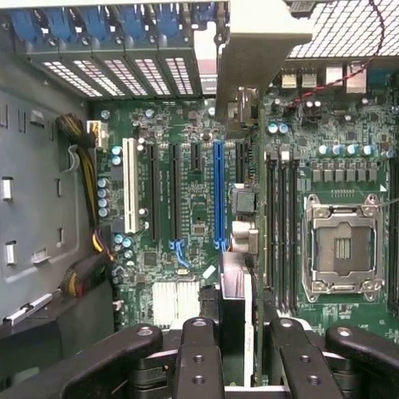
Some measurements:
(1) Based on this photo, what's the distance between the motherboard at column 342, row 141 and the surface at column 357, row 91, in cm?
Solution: 4.8
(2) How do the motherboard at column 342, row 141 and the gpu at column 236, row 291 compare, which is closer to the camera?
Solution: gpu
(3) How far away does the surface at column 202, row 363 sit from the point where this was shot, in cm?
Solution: 8.1
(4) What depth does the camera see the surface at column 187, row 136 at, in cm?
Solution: 30.7
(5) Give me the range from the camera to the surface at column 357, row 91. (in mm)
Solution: 267
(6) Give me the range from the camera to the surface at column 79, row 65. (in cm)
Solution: 22.2
